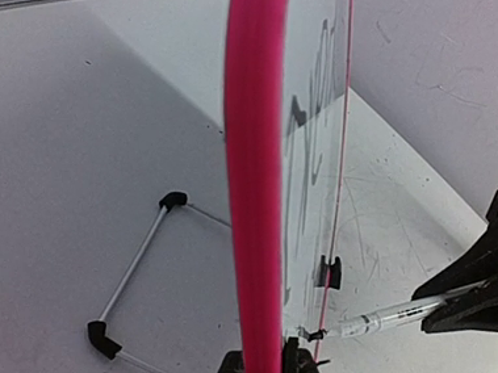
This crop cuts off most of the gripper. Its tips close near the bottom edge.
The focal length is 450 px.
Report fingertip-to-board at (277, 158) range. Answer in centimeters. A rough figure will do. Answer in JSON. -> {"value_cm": 6}
